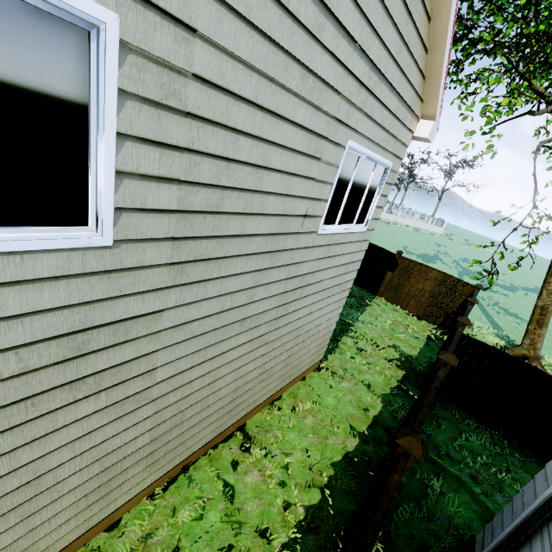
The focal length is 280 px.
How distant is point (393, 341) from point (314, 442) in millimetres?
5933

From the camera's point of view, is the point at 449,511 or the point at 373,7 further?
the point at 449,511

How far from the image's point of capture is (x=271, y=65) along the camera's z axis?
96.0 inches

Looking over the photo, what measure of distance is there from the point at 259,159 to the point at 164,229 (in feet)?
3.93

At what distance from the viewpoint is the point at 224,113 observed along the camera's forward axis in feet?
7.57

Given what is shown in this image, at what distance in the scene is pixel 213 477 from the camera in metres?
4.57

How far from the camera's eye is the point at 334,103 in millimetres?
3303

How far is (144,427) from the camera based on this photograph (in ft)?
10.9

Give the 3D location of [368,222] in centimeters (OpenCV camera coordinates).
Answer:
(194, -113, 578)

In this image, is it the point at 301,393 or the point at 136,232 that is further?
the point at 301,393

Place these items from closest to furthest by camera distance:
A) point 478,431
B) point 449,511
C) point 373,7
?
1. point 373,7
2. point 449,511
3. point 478,431

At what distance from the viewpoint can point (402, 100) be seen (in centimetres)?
456

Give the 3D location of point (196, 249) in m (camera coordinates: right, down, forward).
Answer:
(-0.79, -0.26, 2.72)

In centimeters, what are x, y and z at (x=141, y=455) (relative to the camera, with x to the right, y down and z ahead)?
(-171, 229, 352)

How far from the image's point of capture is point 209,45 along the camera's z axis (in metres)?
2.00

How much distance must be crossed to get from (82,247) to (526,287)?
37.4 metres

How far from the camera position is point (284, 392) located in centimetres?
664

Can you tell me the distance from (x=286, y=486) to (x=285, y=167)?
5105mm

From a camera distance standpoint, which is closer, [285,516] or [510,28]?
[285,516]

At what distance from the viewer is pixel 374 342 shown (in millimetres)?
9836

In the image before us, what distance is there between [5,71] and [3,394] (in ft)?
6.80

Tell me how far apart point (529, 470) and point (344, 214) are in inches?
289

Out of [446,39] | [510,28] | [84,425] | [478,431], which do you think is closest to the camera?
[84,425]
